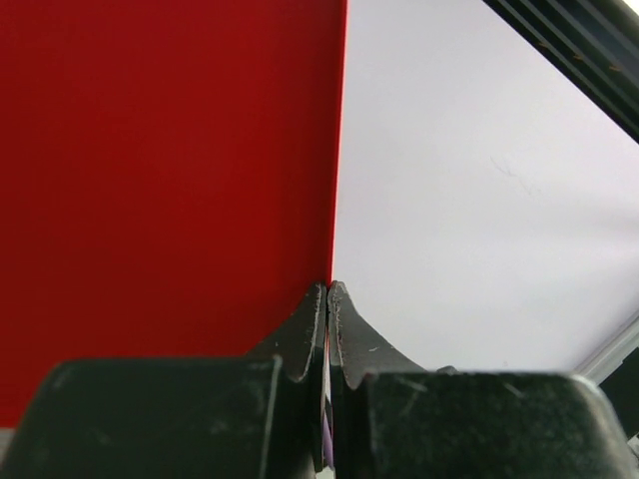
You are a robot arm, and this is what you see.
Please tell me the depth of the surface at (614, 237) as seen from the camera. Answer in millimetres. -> about 762 millimetres
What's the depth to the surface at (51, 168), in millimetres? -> about 141 millimetres
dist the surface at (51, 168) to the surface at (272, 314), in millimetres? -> about 97 millimetres
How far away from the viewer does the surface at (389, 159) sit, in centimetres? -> about 73.6 centimetres
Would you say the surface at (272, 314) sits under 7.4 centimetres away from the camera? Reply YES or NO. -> NO
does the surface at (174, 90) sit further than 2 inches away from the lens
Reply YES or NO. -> YES
